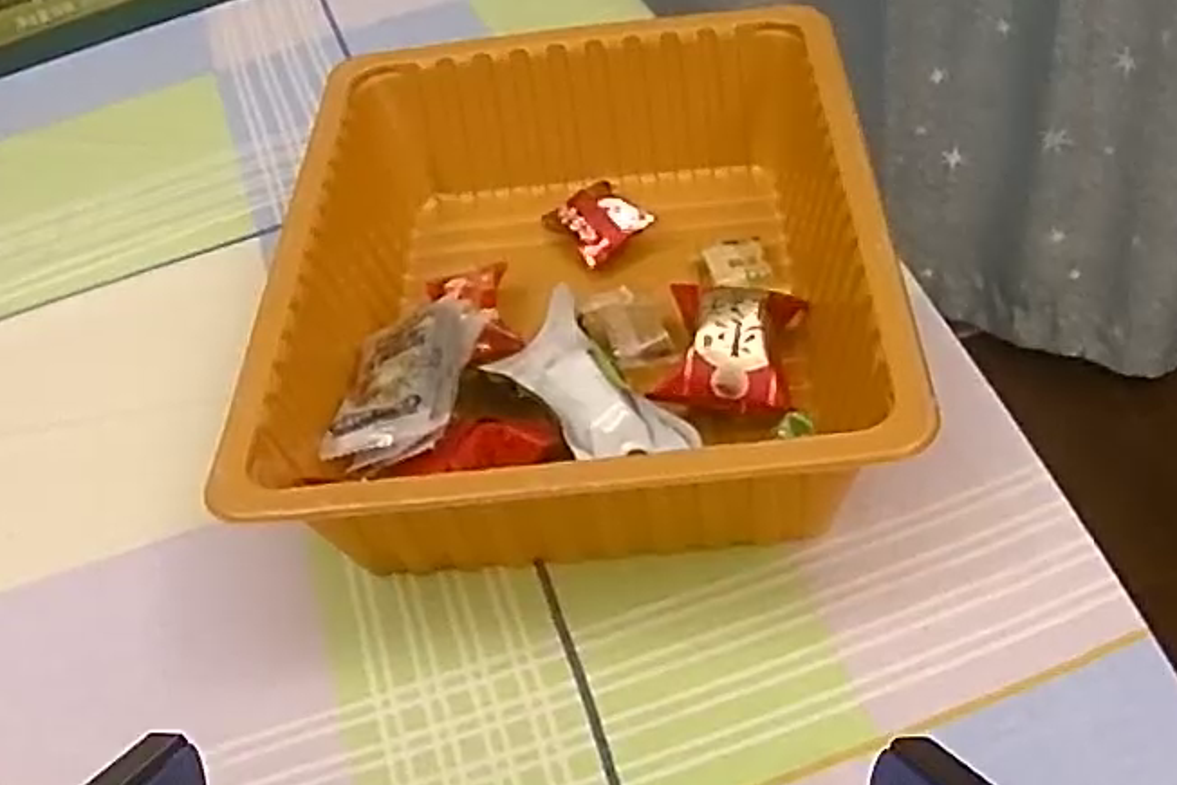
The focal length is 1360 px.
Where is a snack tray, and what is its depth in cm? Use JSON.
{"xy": [833, 129], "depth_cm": 48.3}
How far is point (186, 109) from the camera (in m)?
0.700
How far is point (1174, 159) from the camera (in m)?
1.264
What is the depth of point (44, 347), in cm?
57.0
